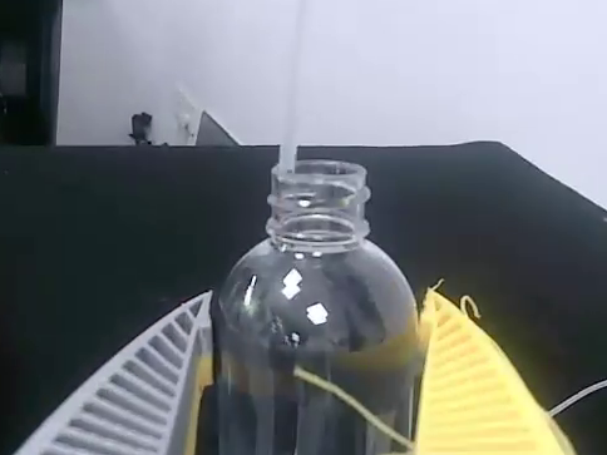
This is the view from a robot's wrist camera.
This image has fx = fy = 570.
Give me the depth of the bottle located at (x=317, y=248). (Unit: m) About 0.111 metres from the camera.
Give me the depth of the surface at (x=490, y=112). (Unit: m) About 0.774 metres from the camera.
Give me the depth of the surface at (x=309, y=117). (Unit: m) About 1.063 metres from the camera.
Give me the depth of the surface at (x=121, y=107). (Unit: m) About 1.565 metres from the camera.
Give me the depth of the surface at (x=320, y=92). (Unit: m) About 1.027 metres from the camera.
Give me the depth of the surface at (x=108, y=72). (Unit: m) About 1.529 metres from the camera.
